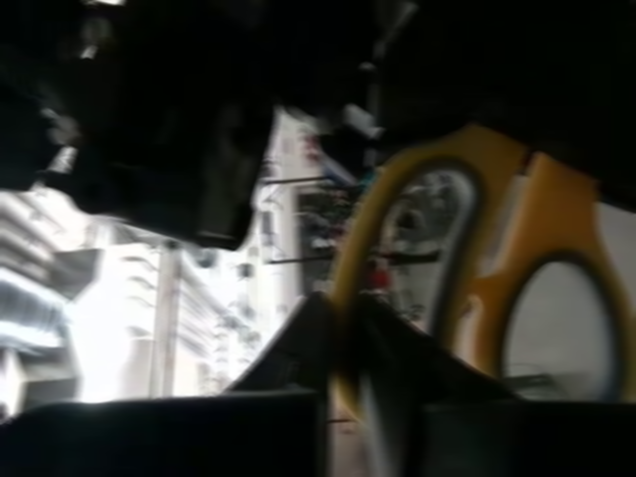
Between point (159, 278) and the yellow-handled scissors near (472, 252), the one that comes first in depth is the yellow-handled scissors near (472, 252).
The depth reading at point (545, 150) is 0.09 metres.
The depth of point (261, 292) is 5.10 metres.
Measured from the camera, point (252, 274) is 5.11 metres away.
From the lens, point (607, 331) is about 0.10 metres away.
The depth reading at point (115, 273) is 2.67 metres.
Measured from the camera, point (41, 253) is 2.85 metres away.
